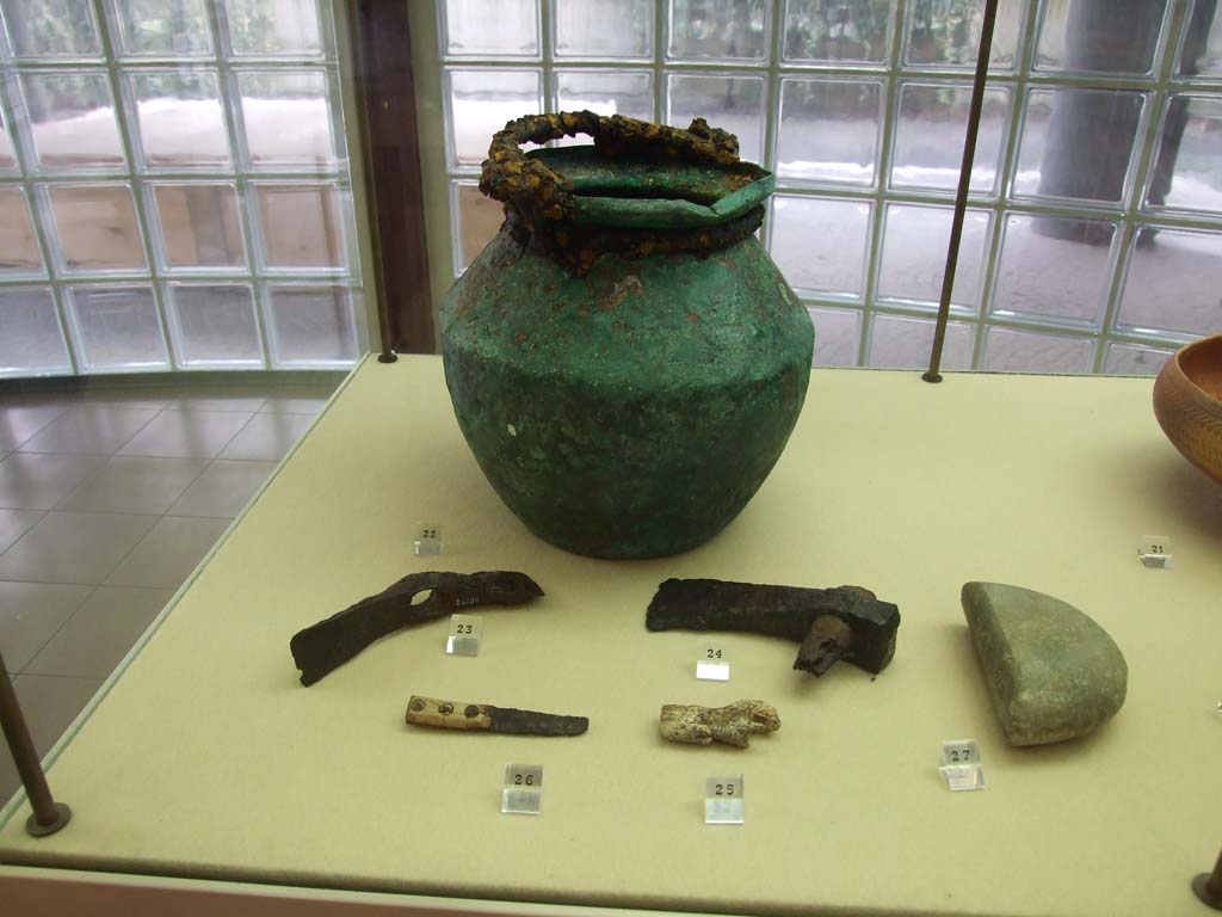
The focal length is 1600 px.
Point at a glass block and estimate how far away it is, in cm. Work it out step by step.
Pixel: (1078, 143)
Edge pixels: (1014, 184), (1146, 99)
Size in pixels = sqrt((1146 - 1014)^2 + (184 - 99)^2) = 157 px
Real size: about 24.0 cm
Distance from the camera = focal length * real size / size in pixels = 1600 * 24.0 / 157 = 244.6 cm
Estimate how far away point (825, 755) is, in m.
1.553
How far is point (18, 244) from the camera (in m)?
2.361
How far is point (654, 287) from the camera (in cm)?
164.1
